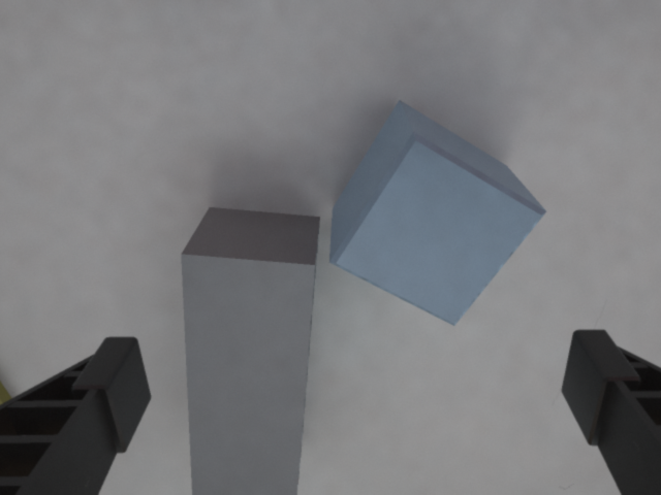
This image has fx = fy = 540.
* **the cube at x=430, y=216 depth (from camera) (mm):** 141
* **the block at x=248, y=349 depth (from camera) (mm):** 170
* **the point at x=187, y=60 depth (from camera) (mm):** 166
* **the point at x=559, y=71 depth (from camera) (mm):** 164
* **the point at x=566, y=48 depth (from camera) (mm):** 161
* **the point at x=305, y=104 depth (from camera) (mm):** 171
